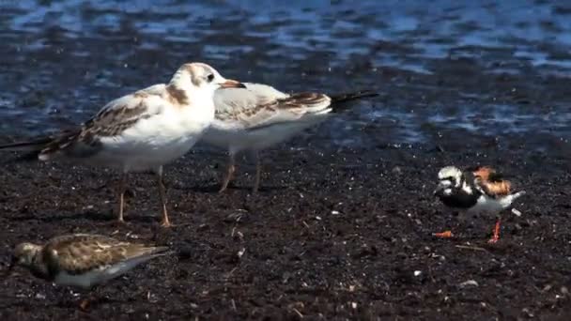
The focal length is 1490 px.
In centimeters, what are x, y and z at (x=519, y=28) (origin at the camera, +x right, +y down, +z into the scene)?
(299, -169, 1898)

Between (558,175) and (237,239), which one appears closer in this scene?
(237,239)

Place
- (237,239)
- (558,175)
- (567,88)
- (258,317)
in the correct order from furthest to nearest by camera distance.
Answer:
(567,88) → (558,175) → (237,239) → (258,317)

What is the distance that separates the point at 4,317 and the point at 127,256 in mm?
889

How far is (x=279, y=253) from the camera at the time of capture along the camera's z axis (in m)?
10.9

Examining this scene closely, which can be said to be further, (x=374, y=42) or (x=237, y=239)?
(x=374, y=42)

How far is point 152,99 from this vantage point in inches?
468

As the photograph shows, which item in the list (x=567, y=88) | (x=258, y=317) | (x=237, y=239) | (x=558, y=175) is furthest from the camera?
(x=567, y=88)

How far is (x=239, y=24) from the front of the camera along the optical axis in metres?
19.6

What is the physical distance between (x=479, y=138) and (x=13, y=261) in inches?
245

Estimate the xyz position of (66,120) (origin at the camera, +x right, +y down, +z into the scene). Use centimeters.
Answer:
(-231, -42, 1567)

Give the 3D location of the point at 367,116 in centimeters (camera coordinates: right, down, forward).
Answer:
(87, -46, 1572)

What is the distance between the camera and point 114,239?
1016 cm

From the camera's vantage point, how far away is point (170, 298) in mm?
9969

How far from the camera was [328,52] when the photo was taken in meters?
18.2

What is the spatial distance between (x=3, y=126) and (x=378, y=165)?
4087 mm

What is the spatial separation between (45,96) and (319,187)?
14.8 feet

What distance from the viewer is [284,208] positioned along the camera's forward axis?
12516 millimetres

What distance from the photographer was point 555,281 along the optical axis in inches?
407

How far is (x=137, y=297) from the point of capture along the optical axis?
10016 mm

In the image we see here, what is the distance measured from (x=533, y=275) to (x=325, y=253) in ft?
5.04

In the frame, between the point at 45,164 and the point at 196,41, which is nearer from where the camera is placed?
the point at 45,164

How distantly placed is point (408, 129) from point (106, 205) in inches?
154
